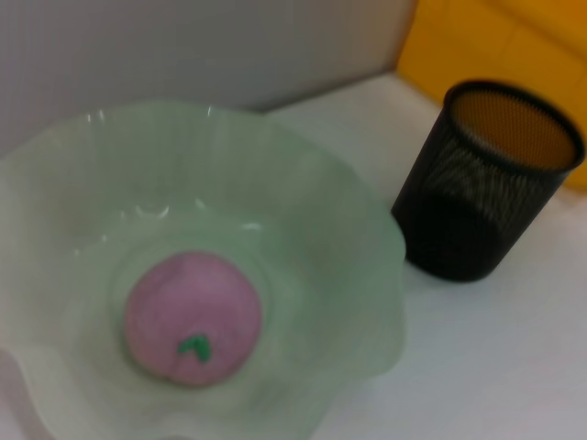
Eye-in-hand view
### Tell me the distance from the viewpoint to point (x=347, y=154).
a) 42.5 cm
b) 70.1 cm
a) 42.5 cm

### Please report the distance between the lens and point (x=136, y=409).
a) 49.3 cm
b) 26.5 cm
b) 26.5 cm

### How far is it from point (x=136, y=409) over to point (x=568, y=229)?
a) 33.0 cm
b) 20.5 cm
a) 33.0 cm

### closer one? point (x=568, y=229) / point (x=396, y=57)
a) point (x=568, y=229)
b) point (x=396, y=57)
a) point (x=568, y=229)

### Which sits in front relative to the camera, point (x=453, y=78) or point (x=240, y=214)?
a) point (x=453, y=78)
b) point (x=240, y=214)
b) point (x=240, y=214)

